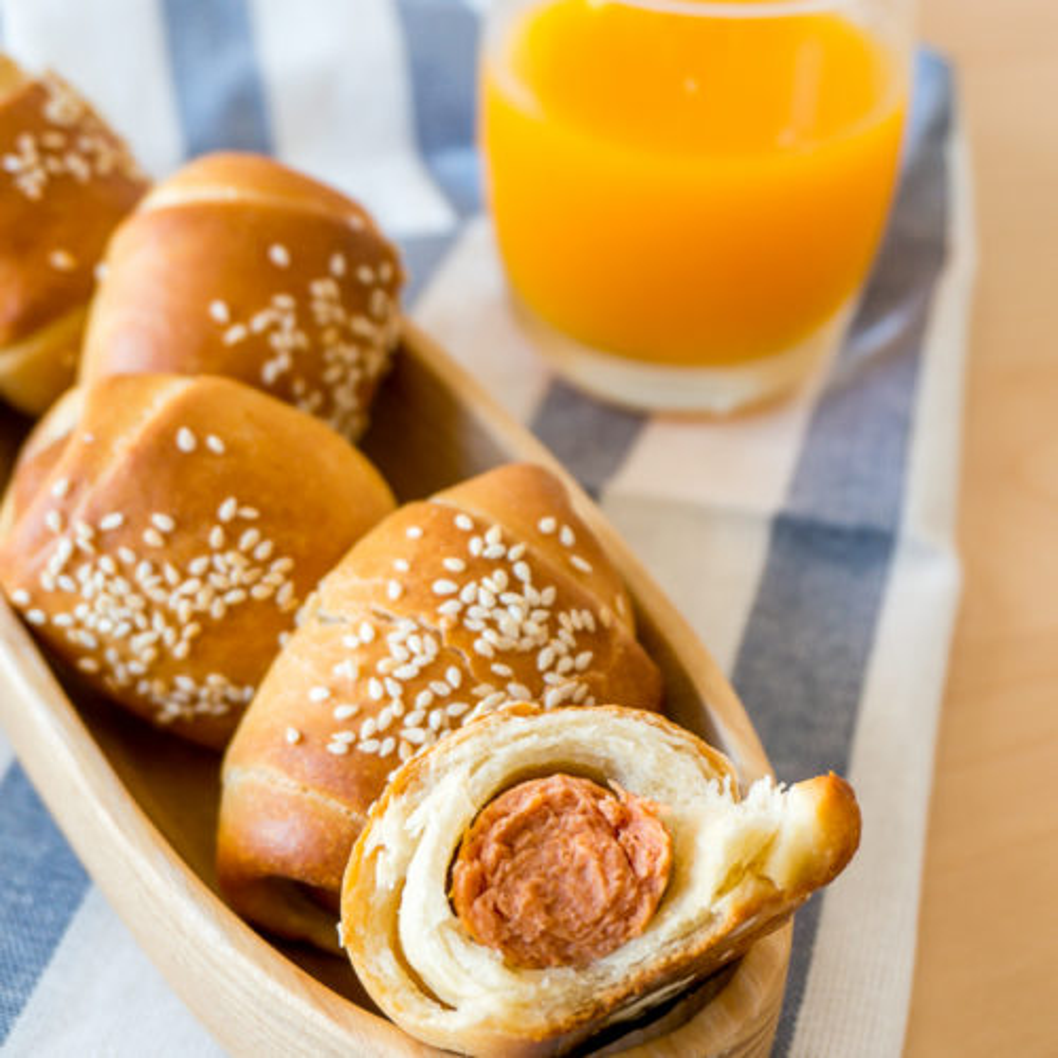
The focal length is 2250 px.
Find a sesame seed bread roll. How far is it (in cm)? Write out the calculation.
Pixel: (413, 676)
Endpoints: (219, 870), (578, 519)
Span in the image = sqrt((578 - 219)^2 + (870 - 519)^2) = 502 px
Physical span ≈ 7.5 cm
Depth = focal length * physical span / span in the image = 2250 * 7.5 / 502 = 33.6 cm
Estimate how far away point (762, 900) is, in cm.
28.7
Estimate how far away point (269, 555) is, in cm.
35.4
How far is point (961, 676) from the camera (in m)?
0.40
